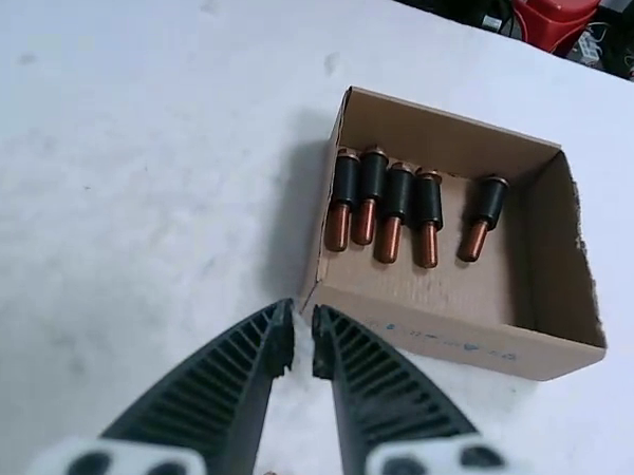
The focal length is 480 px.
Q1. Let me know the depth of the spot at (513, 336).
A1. 9.5 inches

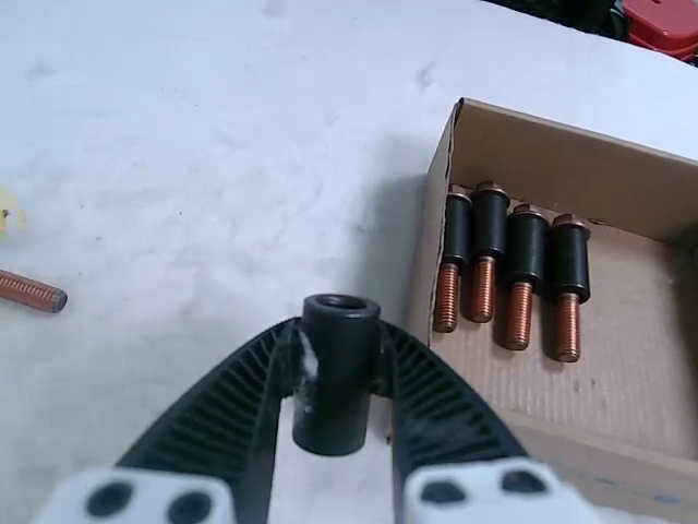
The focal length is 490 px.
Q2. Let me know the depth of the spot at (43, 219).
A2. 8.5 inches

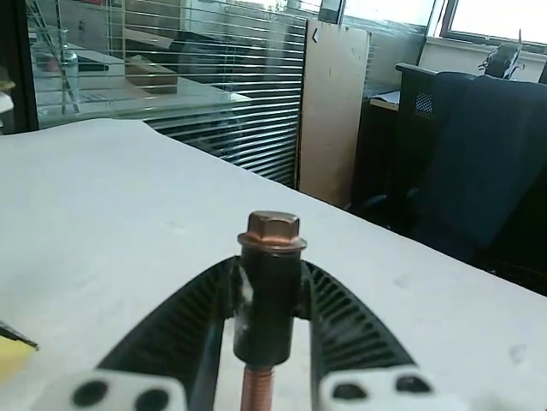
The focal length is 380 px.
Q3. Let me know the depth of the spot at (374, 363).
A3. 3.3 inches

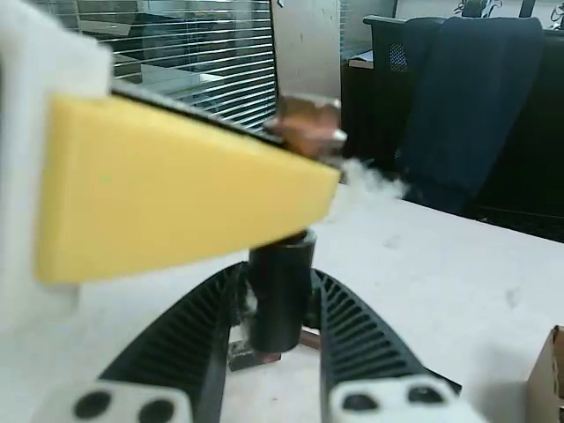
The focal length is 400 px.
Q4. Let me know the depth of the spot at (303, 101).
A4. 3.6 inches

